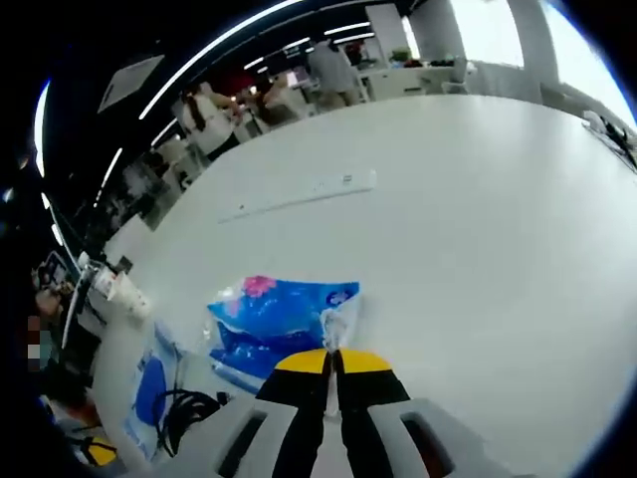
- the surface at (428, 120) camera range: 38.3 centimetres.
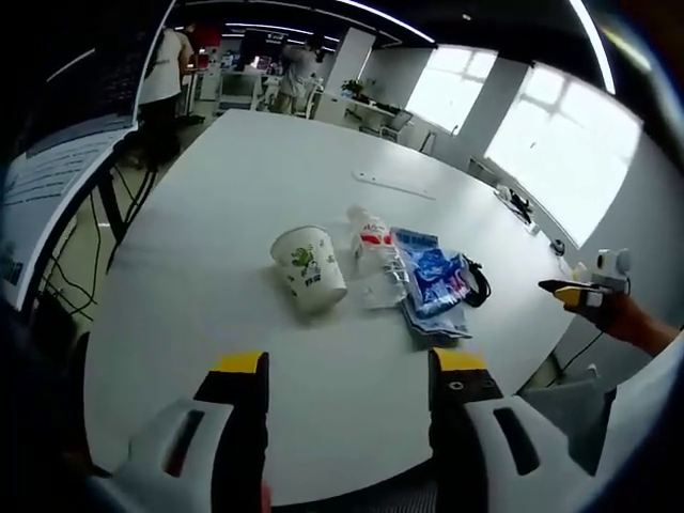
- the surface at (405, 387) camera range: 21.8 centimetres.
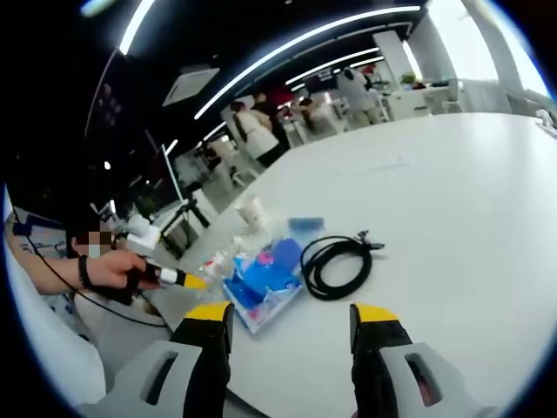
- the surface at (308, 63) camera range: 279.1 centimetres.
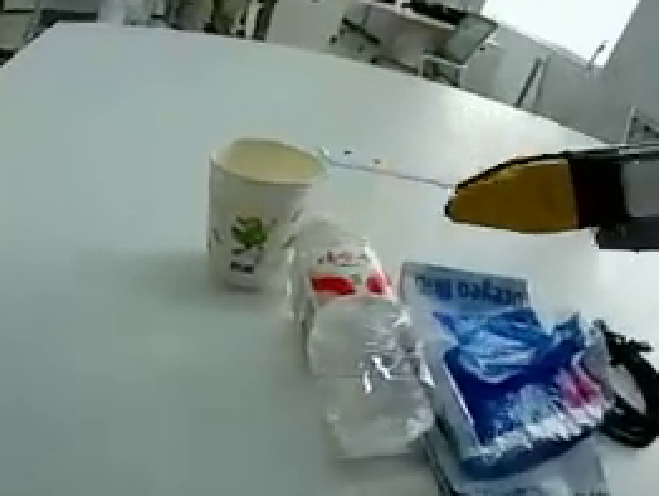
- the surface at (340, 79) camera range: 92.6 centimetres.
